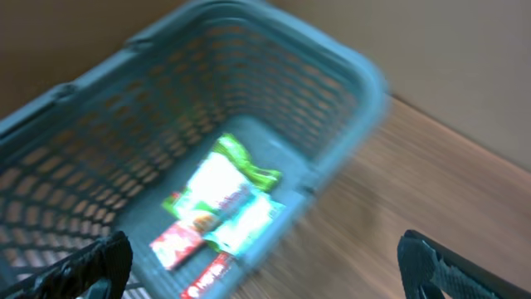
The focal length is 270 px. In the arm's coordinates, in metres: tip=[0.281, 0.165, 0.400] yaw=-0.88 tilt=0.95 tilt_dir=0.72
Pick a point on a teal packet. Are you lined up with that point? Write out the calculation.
Teal packet: pixel (236, 233)
Where the gripper would land, going straight down: (274, 285)
Gap right in the picture ≈ -0.060 m
Gap up in the picture ≈ 0.072 m
Picture right, in the arm's axes = (cos(yaw), sin(yaw)) = (cos(-0.88), sin(-0.88)) = (0.637, -0.771)
Picture up, in the arm's axes = (-sin(yaw), cos(yaw)) = (0.771, 0.637)
Move = gap right × picture right + gap up × picture up = -0.060 × (0.637, -0.771) + 0.072 × (0.771, 0.637) = (0.017, 0.092) m
Goal = tip + move = (0.281, 0.165) + (0.017, 0.092) = (0.298, 0.257) m
Distance to move = √(0.017² + 0.092²) = 0.094 m
Lined up (within 0.02 m)? 0.094 ≥ 0.02, so no
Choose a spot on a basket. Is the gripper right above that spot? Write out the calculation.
Basket: pixel (229, 69)
Where the gripper would land, going straight down: (274, 285)
Gap right in the picture ≈ -0.077 m
Gap up in the picture ≈ 0.332 m
Picture right, in the arm's axes = (cos(yaw), sin(yaw)) = (cos(-0.88), sin(-0.88)) = (0.637, -0.771)
Picture up, in the arm's axes = (-sin(yaw), cos(yaw)) = (0.771, 0.637)
Move = gap right × picture right + gap up × picture up = -0.077 × (0.637, -0.771) + 0.332 × (0.771, 0.637) = (0.207, 0.271) m
Goal = tip + move = (0.281, 0.165) + (0.207, 0.271) = (0.488, 0.436) m
Distance to move = √(0.207² + 0.271²) = 0.341 m
Lined up (within 0.02 m)? 0.341 ≥ 0.02, so no
